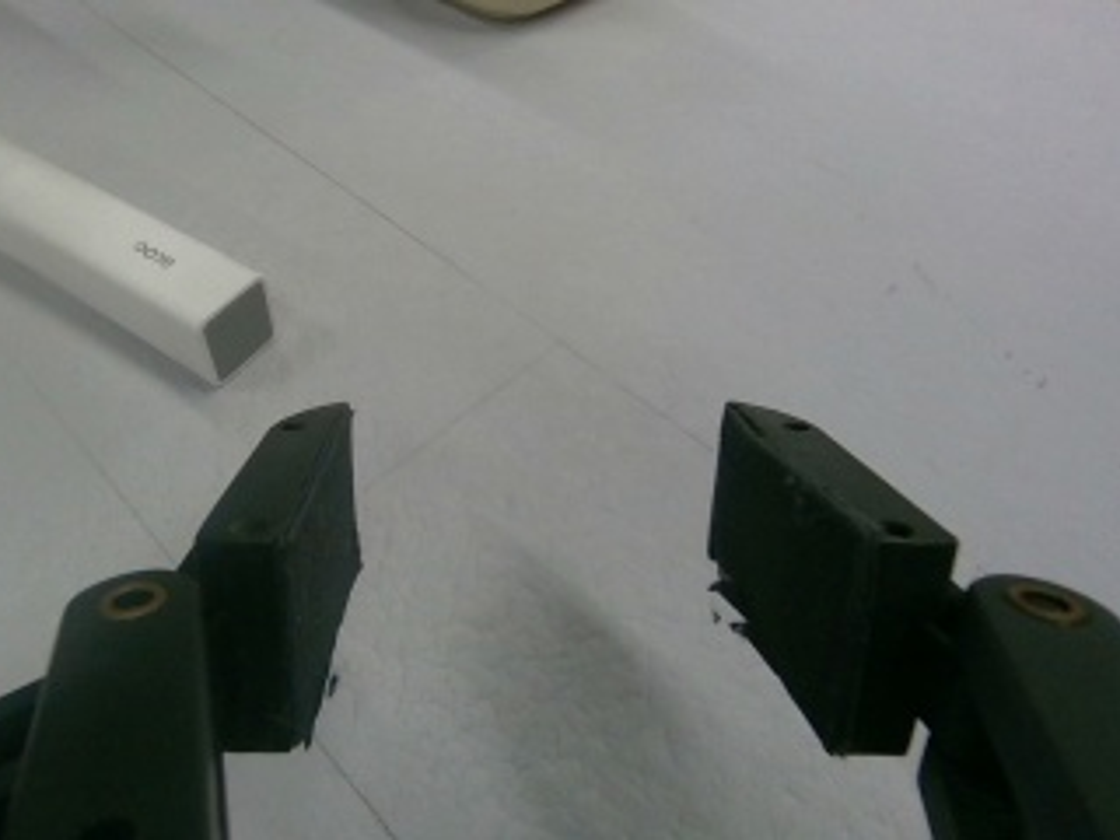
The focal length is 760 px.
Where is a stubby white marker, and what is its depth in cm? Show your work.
Pixel: (187, 299)
Endpoints: (70, 291), (124, 205)
Size in the image = sqrt((124 - 70)^2 + (291 - 205)^2) = 102 px
Actual size ≈ 2.2 cm
Distance = focal length * actual size / size in the image = 760 * 2.2 / 102 = 16.4 cm
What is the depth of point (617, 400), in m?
0.163
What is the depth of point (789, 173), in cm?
21.7
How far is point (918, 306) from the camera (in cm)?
18.5
